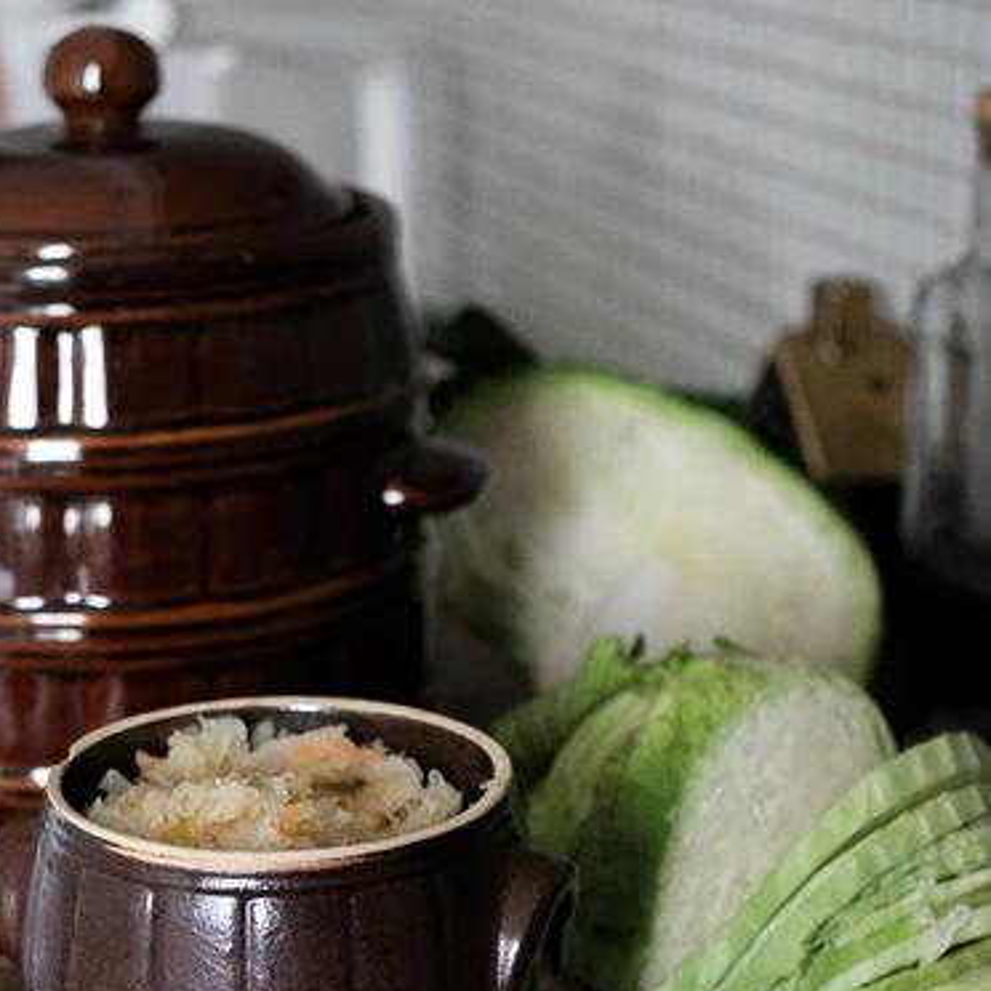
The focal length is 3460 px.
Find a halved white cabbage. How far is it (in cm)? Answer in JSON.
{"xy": [648, 531], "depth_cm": 144.0}
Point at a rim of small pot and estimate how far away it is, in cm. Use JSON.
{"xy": [281, 859], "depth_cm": 106.3}
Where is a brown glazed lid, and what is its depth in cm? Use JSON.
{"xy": [105, 177], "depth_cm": 125.6}
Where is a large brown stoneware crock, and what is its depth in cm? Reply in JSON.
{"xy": [89, 462], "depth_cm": 124.0}
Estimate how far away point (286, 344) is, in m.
1.261
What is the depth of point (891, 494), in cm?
153.8
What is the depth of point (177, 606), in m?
1.259
